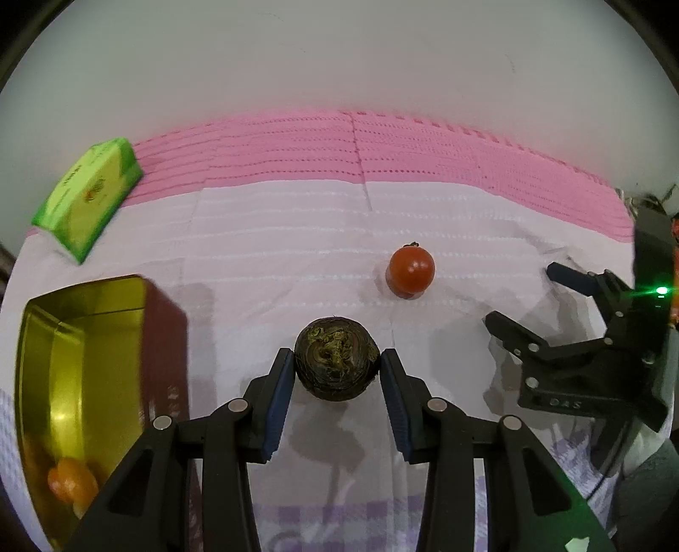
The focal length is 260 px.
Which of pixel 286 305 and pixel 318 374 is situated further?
pixel 286 305

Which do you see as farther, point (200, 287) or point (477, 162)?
point (477, 162)

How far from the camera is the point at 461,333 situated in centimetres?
16.8

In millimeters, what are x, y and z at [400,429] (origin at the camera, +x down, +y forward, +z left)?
(46, 74, -20)

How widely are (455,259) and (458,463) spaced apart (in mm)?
174

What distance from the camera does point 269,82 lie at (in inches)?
9.61

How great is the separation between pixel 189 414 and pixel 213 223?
151mm

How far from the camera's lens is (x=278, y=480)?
12.0cm

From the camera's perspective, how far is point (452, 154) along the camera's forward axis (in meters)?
0.27

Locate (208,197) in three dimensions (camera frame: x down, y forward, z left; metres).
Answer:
(-0.084, 0.214, 0.121)

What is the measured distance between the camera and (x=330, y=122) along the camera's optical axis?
27.6 cm

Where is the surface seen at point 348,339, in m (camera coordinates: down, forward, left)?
(0.022, 0.111, -0.005)

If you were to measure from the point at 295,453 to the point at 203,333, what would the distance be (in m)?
0.10

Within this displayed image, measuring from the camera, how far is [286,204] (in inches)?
8.32

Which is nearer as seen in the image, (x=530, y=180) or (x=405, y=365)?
(x=405, y=365)

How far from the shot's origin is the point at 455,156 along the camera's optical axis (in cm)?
26.5

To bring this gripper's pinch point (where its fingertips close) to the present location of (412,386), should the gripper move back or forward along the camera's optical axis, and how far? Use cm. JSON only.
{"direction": "back", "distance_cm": 4.6}

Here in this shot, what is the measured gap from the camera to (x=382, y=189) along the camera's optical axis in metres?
0.23

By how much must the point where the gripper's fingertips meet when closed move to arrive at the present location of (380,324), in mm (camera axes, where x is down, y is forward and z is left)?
(-11, 38, -28)

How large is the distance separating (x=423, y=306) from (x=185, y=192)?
24.2cm

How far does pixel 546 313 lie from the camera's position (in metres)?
0.18

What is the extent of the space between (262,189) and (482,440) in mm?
237

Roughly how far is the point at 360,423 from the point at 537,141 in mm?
494

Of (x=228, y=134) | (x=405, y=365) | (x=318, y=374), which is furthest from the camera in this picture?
(x=228, y=134)

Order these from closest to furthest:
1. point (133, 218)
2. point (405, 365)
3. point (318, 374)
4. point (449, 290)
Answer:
point (318, 374) → point (405, 365) → point (449, 290) → point (133, 218)

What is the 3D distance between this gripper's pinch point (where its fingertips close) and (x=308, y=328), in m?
0.02

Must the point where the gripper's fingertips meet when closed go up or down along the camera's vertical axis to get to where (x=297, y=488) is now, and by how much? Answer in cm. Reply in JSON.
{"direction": "down", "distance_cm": 8.2}
